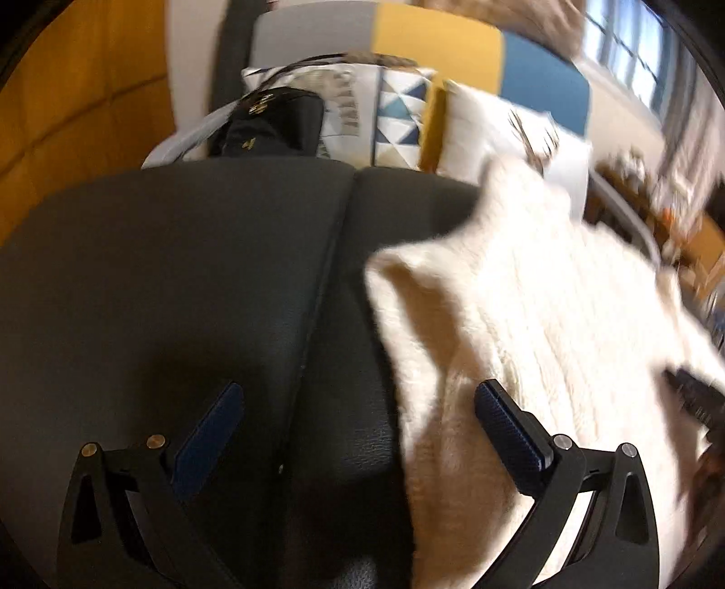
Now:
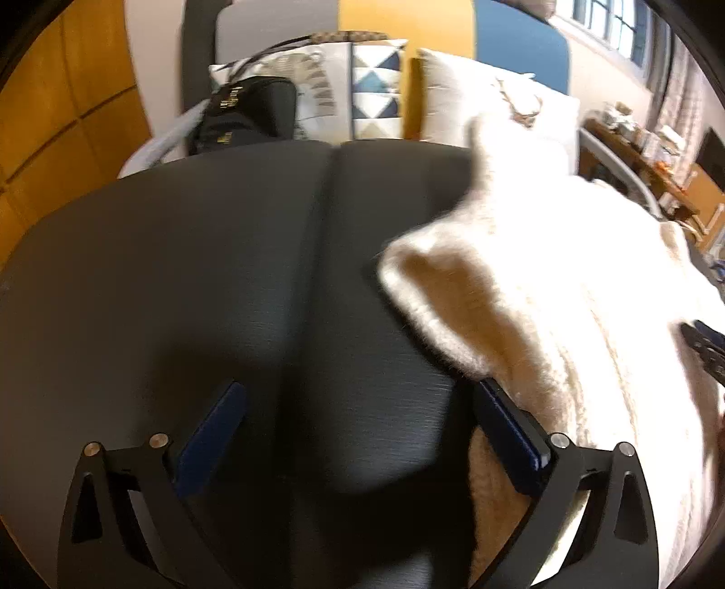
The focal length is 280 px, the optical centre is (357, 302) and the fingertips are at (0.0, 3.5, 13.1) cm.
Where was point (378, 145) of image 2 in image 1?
[396, 174]
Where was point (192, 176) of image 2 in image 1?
[211, 176]
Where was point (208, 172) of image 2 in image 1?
[227, 175]
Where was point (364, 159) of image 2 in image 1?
[381, 186]
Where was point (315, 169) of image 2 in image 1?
[333, 188]
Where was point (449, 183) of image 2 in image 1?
[452, 216]
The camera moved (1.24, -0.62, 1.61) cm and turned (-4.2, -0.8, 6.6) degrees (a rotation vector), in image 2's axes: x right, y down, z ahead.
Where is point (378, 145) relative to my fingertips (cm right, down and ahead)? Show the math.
Match in image 1: (396, 174)
Lens distortion: too large to triangulate
Estimated depth ~ 22.8 cm
Right of the camera ~ 1.9 cm
Down from the camera ~ -14.5 cm
Offset = (right, down, depth) - fingertips = (1.9, -14.5, 22.8) - (0.0, 3.5, 13.1) = (1.9, -18.0, 9.7) cm
If I closed now, would that point be between the fingertips? no
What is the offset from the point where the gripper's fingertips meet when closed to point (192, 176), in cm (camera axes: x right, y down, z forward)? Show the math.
Match in image 1: (211, 176)
Lens distortion: too large to triangulate
Estimated depth ~ 21.4 cm
Right of the camera ~ -15.8 cm
Down from the camera ~ -12.2 cm
Offset = (right, down, depth) - fingertips = (-15.8, -12.2, 21.4) - (0.0, 3.5, 13.1) = (-15.8, -15.7, 8.3) cm
If I closed now, would that point be between the fingertips? no
